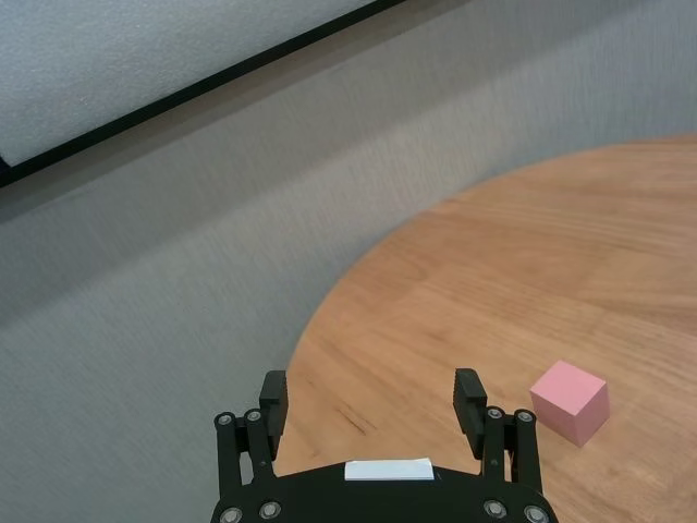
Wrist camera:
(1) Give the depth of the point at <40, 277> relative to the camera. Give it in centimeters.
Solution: Roughly 43.2 cm
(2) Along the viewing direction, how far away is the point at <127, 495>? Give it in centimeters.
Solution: Roughly 56.4 cm
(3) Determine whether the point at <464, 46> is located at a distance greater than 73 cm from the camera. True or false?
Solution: False
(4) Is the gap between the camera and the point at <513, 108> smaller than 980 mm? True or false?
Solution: True
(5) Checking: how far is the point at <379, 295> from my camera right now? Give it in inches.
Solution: Roughly 17.7 in
